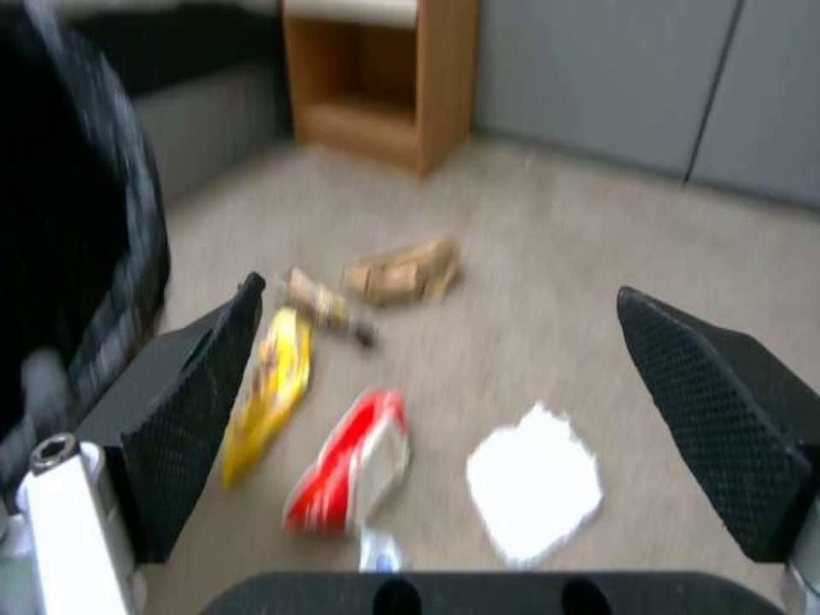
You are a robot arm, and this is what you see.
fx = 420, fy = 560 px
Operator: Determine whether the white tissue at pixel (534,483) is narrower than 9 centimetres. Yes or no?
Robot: No.
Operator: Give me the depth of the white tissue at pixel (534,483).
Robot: 42.8 centimetres.
